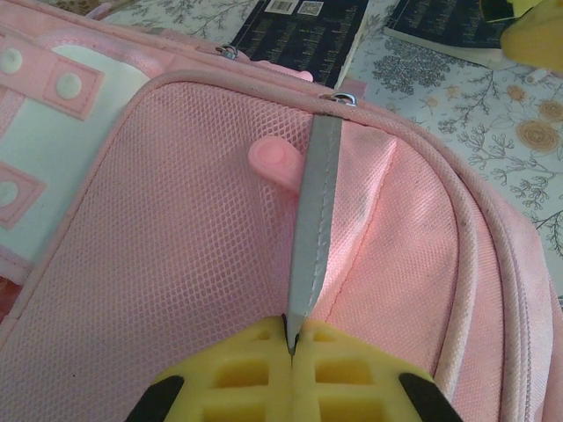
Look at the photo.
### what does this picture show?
a yellow gripper reaching toward a grey strip on a pink bag that's lying on a patterned surface.

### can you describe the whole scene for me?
a pink bag with mesh fabric and zippers fills most of the view, with a grey strip running down its front and the tips of a yellow gripper at the strip's lower end. the bag lies on a pale surface with a floral and branch pattern. a couple of dark, flat items with print on them sit behind it, and part of another yellow object shows in the top right corner.

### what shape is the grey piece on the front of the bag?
a long, narrow strip with a pointed lower end

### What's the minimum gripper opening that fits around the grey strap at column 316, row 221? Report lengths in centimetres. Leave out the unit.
1.0

